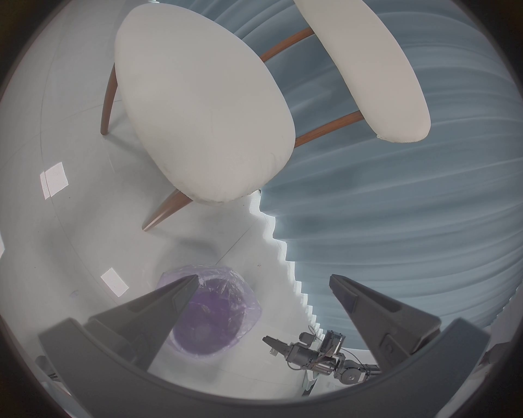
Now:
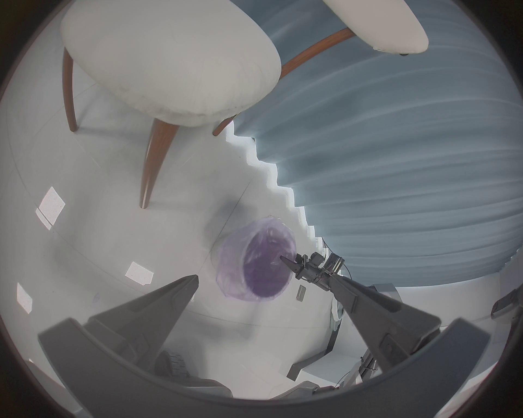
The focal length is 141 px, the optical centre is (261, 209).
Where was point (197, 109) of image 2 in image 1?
[219, 198]
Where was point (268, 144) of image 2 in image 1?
[271, 199]
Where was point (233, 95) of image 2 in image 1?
[247, 186]
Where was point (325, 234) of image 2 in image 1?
[311, 292]
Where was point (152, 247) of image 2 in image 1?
[141, 267]
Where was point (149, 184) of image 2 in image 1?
[160, 218]
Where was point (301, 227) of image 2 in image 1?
[288, 281]
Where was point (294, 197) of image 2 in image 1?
[287, 251]
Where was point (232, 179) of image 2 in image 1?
[231, 224]
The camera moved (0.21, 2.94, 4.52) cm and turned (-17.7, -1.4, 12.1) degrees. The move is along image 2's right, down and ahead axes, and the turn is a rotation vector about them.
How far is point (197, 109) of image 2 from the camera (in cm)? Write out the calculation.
In image 1: (219, 198)
Lens distortion: too large to triangulate
Depth ≈ 8.4 cm
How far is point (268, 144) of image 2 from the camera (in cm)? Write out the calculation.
In image 1: (271, 199)
Lens distortion: small
Without the rotation = (271, 199) rotated by (17.7, 1.4, -12.1) degrees = (268, 151)
Disparity in y = 151 − 144 = 7 px, too small to triangulate
Depth ≈ 71.0 cm
